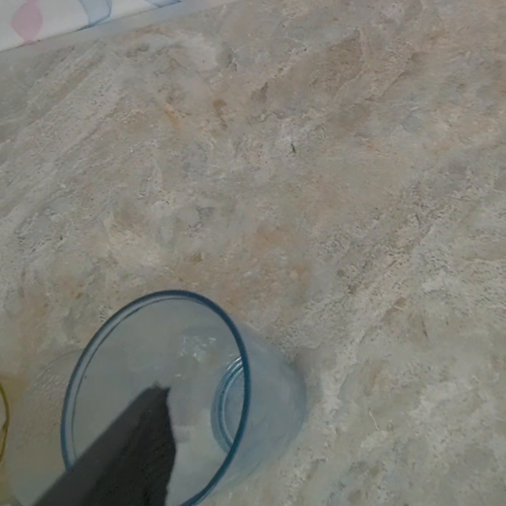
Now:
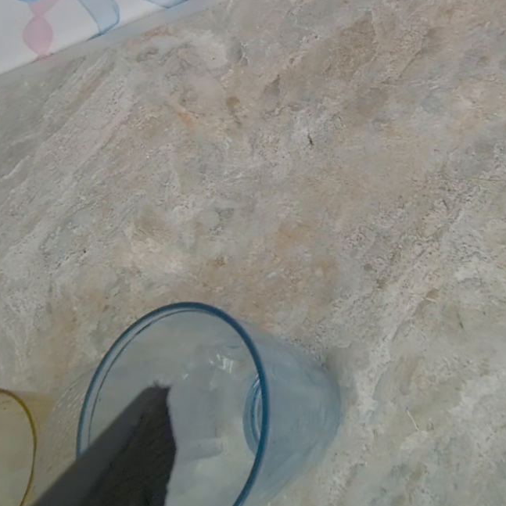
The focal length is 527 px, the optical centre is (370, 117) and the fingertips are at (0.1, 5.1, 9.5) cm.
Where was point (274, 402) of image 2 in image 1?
[253, 395]
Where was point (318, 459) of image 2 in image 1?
[282, 453]
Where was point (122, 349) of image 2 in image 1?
[111, 331]
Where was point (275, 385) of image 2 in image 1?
[256, 378]
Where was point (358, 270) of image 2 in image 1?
[331, 275]
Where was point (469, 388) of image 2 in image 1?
[429, 392]
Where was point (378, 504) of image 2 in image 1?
[336, 498]
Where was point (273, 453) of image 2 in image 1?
[246, 443]
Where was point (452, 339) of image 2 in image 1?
[416, 345]
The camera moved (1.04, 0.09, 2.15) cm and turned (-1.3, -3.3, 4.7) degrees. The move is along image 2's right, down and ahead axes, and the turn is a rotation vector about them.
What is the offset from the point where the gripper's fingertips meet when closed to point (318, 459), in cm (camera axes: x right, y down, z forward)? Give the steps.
Same point in image 1: (282, 453)
Lens distortion: small, but non-square pixels can throw off triangulation
Depth by eye ≈ 31.8 cm
Right of the camera ≈ -3.1 cm
Down from the camera ≈ 19.3 cm
From the fingertips = (right, down, depth) − fingertips = (-3.1, 19.3, 31.8) − (0.1, 5.1, 9.5) = (-3.2, 14.2, 22.3) cm
Between the fingers? no
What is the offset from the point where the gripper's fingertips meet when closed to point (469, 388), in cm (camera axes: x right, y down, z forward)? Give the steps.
Same point in image 1: (429, 392)
Lens distortion: small
With the camera's turn undone = (429, 392) rotated by (1.3, 3.3, -4.7) degrees = (481, 372)
Parallax in y = 372 − 388 = -16 px
Pixels from centre = 372 − 117 = 255 px
Depth = (focal length × move down − pixels from centre × move ahead) ÷ parallax = (527 × 0.09 − 255 × 2.15) ÷ (-16) = (47.43 − 548.25) ÷ (-16) = -500.82 ÷ (-16) = 31.3 cm
Right of the camera ≈ 5.9 cm
Down from the camera ≈ 15.0 cm
From the fingertips = (right, down, depth) − fingertips = (5.9, 15.0, 31.3) − (0.1, 5.1, 9.5) = (5.8, 9.9, 21.8) cm
Between the fingers? no
